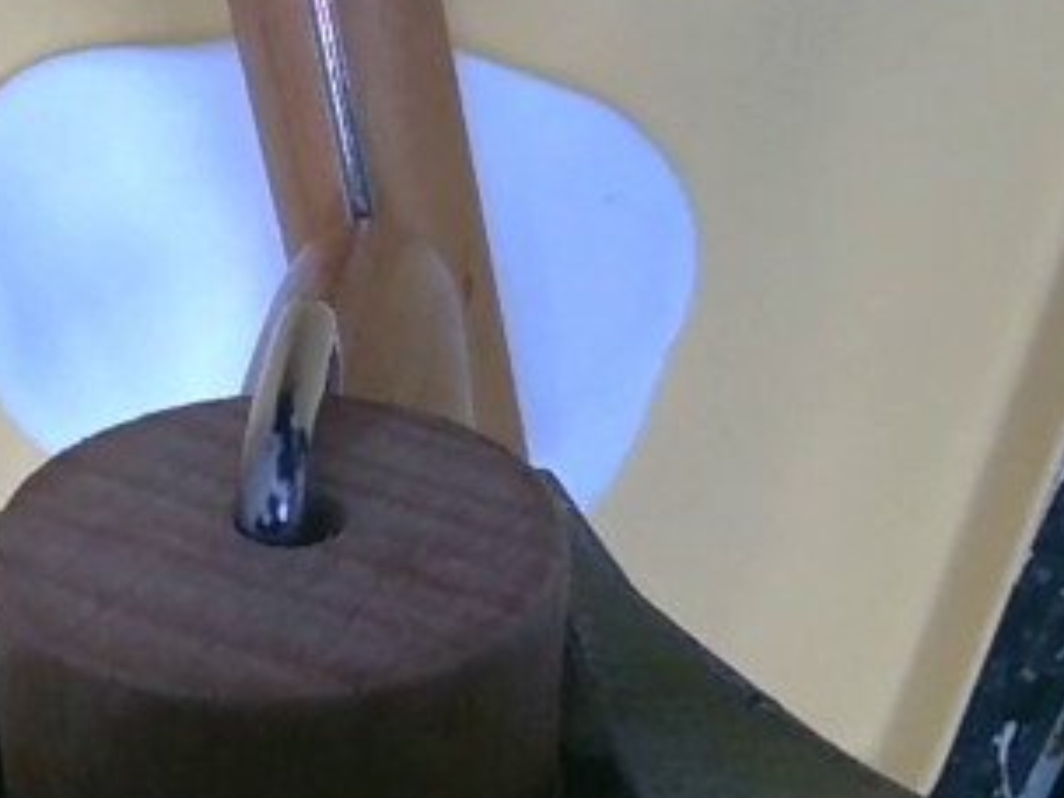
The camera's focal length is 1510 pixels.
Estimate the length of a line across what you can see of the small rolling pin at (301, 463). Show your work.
True span ≈ 3.1 cm
Edges: (50, 463), (523, 463)
Apparent span = 523 - 50 = 473 px
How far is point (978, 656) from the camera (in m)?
0.293
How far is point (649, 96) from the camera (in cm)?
25.2
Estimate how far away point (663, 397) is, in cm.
26.7
